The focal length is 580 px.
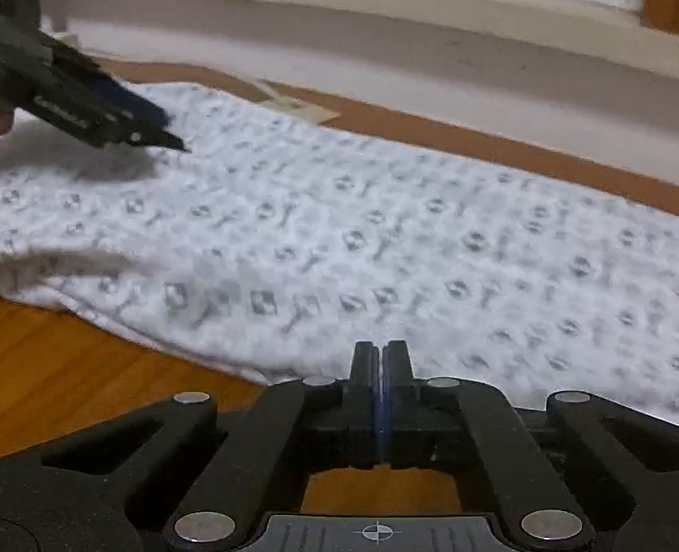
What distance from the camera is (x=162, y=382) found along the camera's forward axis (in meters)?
0.21

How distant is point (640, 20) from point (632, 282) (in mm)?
204

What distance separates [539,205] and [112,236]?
23.8 cm

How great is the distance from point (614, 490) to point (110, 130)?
32.4 cm

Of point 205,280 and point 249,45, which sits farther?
point 249,45

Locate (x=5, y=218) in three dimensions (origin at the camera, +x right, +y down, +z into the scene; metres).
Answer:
(-0.166, -0.024, 0.260)

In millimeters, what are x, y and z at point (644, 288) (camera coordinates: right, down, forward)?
(155, 9, 276)

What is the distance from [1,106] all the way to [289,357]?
0.793ft

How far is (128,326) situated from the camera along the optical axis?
0.746ft

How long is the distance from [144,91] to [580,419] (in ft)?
1.48

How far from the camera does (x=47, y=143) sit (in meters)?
0.36

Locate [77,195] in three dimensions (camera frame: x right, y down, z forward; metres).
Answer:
(-0.140, -0.040, 0.294)

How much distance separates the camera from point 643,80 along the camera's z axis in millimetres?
359

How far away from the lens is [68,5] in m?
0.61

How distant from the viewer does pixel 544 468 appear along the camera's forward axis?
0.07m

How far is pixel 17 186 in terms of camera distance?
297 mm

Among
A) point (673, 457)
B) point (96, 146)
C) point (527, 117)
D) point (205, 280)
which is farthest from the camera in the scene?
point (527, 117)

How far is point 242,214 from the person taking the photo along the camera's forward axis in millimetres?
304

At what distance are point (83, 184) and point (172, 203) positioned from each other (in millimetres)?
57

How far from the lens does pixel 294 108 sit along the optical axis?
1.525 ft

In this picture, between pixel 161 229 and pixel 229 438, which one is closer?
pixel 229 438

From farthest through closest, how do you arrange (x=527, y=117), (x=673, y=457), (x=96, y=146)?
(x=527, y=117), (x=96, y=146), (x=673, y=457)

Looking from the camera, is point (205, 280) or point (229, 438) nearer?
point (229, 438)
